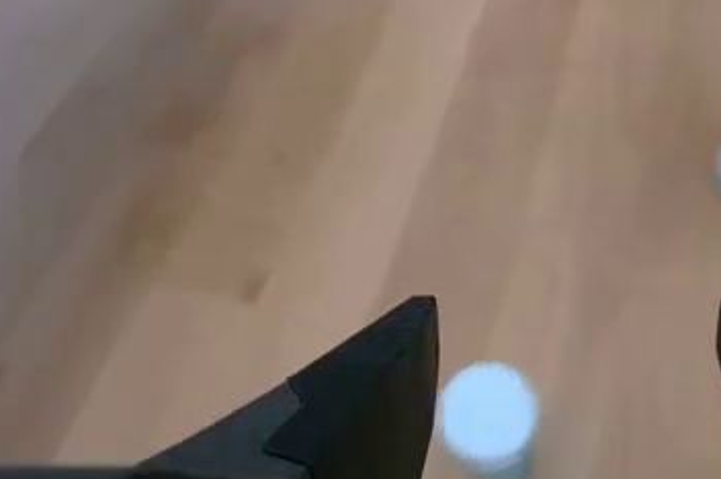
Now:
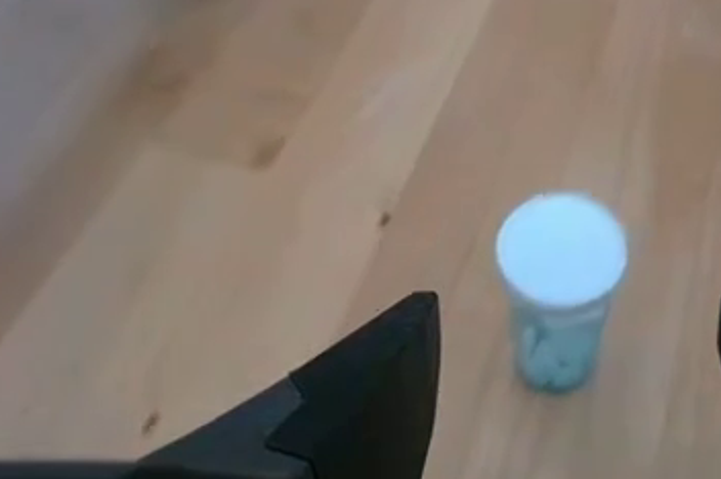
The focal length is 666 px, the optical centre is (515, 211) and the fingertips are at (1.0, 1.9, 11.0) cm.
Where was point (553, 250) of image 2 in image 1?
[485, 414]
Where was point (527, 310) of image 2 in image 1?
[467, 463]
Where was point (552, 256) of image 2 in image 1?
[484, 419]
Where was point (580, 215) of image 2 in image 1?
[502, 386]
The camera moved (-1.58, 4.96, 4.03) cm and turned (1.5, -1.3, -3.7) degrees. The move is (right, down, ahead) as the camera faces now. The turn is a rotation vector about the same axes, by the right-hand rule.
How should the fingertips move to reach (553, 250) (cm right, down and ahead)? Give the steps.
Same point in image 1: (485, 414)
Lens distortion: small
With the camera's turn undone = (485, 414) rotated by (-1.5, 1.3, 3.7) degrees = (486, 431)
Disparity in y = 431 − 250 = 181 px
Pixels from centre = 431 − 211 = 220 px
Depth = (focal length × move down − pixels from centre × move ahead) / disparity = (666 × 4.96 − 220 × 4.03) / 181 = (3303.36 − 886.6) / 181 = 2416.76 / 181 = 13.4 cm
Right of the camera = (x − centre x) × depth / focal length = (553 − 515) × 13.4 / 666 = 0.8 cm
Down from the camera = (y − centre y) × depth / focal length = (250 − 211) × 13.4 / 666 = 0.8 cm
From the fingertips = (right, down, depth) − fingertips = (0.8, 0.8, 13.4) − (1.0, 1.9, 11.0) = (-0.2, -1.1, 2.4) cm
Between the fingers? no
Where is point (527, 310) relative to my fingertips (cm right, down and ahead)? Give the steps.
Same point in image 1: (467, 463)
Lens distortion: small
With the camera's turn undone = (467, 463) rotated by (-1.5, 1.3, 3.7) degrees = (465, 480)
Disparity in y = 480 − 310 = 170 px
Pixels from centre = 480 − 211 = 269 px
Depth = (focal length × move down − pixels from centre × move ahead) / disparity = (666 × 4.96 − 269 × 4.03) / 170 = (3303.36 − 1084.07) / 170 = 2219.29 / 170 = 13.1 cm
Right of the camera = (x − centre x) × depth / focal length = (527 − 515) × 13.1 / 666 = 0.2 cm
Down from the camera = (y − centre y) × depth / focal length = (310 − 211) × 13.1 / 666 = 1.9 cm
From the fingertips = (right, down, depth) − fingertips = (0.2, 1.9, 13.1) − (1.0, 1.9, 11.0) = (-0.8, 0.0, 2.1) cm
Between the fingers? no
